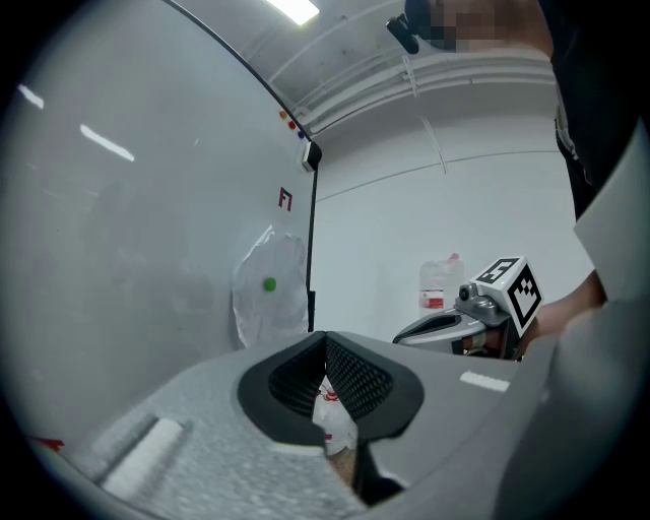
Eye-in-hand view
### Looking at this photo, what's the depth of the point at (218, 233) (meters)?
0.234 m.

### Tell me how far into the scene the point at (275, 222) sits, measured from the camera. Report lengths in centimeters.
36.5 cm.

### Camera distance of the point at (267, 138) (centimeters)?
32.9 cm.

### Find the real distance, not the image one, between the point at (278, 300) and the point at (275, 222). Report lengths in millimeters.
190 mm.

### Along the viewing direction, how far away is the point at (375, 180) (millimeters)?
1352 mm.

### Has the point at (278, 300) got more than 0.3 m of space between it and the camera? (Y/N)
Y.

